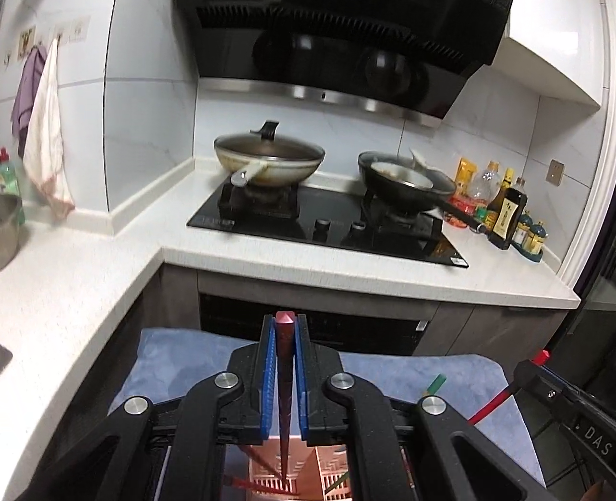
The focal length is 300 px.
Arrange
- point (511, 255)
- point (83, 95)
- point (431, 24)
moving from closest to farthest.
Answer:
point (83, 95) < point (431, 24) < point (511, 255)

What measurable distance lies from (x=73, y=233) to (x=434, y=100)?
115.9cm

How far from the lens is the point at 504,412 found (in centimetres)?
40.0

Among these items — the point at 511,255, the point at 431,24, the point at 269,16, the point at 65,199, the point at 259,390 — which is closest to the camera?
the point at 259,390

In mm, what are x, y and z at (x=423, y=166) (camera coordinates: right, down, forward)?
(326, -230, 758)

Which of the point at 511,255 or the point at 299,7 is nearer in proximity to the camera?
the point at 299,7

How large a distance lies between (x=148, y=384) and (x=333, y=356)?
0.396m

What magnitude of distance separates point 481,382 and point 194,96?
3.972 feet

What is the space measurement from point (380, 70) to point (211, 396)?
99.0 centimetres

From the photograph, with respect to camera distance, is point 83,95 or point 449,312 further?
point 449,312

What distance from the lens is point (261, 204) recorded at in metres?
0.825

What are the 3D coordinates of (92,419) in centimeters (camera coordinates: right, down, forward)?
(-35.0, 28.6, 33.3)

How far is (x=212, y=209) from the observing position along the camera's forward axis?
0.763 metres

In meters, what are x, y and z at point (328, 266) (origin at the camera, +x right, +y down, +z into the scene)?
(0.044, 0.034, 0.637)

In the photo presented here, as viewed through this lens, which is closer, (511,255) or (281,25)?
(281,25)

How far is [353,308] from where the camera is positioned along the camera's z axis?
68.3 cm

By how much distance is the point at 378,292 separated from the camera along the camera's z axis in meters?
0.647

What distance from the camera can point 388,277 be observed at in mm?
639

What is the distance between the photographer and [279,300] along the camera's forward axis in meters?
0.669

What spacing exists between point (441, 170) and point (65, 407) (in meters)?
1.332

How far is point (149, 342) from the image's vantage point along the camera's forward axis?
431mm

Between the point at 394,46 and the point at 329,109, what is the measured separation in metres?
0.353

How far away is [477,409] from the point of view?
1.338 ft
